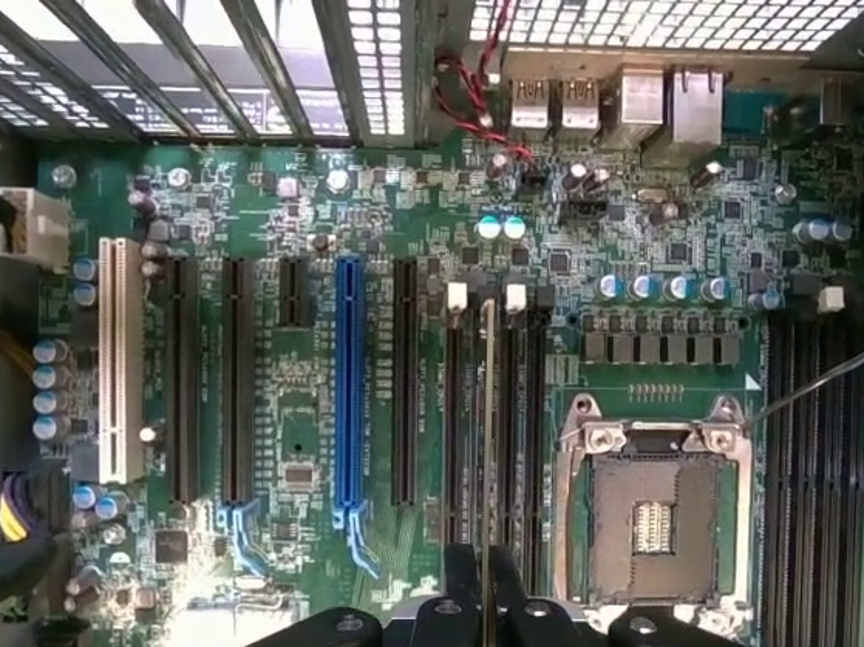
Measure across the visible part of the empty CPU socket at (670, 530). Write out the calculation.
Actual size ≈ 4.9 cm
Edges: (593, 527), (717, 532)
Apparent size = sqrt((717 - 593)^2 + (532 - 527)^2) = 124 px
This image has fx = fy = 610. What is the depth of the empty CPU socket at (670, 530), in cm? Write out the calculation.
Depth = focal length * actual size / apparent size = 610 * 4.9 / 124 = 24.1 cm
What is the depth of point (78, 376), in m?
0.223
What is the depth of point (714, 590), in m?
0.233
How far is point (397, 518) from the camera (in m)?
0.231
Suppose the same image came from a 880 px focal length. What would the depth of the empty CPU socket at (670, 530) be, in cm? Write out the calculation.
Depth = focal length * actual size / apparent size = 880 * 4.9 / 124 = 34.8 cm
